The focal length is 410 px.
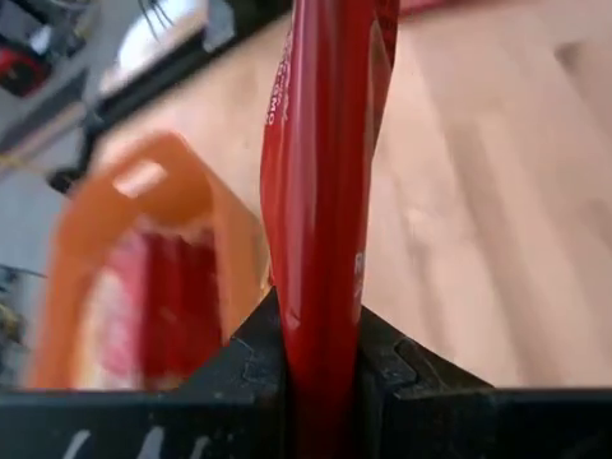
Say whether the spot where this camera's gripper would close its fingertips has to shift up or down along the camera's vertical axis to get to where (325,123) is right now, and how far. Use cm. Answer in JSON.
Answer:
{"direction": "up", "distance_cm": 3.6}

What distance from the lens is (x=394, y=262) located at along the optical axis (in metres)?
0.328

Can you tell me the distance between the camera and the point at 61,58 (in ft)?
11.880

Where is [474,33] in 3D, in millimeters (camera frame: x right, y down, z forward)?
(148, -172, 375)

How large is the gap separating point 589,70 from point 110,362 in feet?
1.342

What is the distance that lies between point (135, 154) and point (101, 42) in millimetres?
3522

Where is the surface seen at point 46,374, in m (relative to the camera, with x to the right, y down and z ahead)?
(-0.219, 0.122, 0.329)

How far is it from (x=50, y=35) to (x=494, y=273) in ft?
14.867

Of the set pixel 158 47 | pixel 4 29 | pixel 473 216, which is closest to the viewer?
pixel 473 216

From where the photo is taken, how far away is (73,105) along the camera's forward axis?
300.9 centimetres

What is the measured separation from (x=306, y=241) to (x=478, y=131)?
1.024ft

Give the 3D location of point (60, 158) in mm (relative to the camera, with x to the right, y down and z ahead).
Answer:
(-1716, -495, 2749)

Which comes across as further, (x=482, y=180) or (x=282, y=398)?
(x=482, y=180)

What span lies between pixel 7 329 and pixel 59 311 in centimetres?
248.6

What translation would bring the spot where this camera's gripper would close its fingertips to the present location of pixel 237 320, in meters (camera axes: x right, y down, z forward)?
(-0.051, 0.046, 0.187)

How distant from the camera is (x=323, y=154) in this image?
63mm

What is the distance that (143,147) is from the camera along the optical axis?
37.2 cm

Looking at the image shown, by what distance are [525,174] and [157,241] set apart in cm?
29.5

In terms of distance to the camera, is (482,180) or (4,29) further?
(4,29)

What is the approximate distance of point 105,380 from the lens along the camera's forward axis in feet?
0.964

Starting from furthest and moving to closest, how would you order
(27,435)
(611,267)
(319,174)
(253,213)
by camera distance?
(253,213) → (611,267) → (319,174) → (27,435)

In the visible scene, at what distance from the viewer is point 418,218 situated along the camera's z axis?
33.2cm

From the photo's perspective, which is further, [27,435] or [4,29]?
[4,29]

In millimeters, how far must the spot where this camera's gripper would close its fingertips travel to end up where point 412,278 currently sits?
221

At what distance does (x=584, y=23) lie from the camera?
0.327 meters

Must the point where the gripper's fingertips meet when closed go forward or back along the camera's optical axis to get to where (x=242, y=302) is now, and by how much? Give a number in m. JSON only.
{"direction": "forward", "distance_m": 0.206}

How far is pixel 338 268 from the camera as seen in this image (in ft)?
0.215
